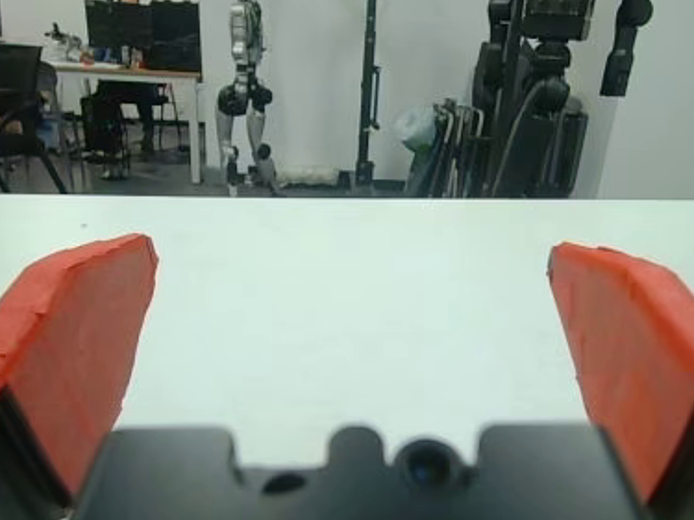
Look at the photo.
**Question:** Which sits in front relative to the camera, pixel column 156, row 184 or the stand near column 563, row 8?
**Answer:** the stand near column 563, row 8

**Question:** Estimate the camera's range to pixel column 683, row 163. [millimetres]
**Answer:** 3045 mm

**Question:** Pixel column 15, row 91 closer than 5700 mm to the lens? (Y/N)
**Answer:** Y

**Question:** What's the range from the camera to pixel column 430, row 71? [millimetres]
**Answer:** 3539 mm

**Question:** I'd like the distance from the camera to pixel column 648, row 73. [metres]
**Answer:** 2.913 m

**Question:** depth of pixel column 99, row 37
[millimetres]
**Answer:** 3808 mm

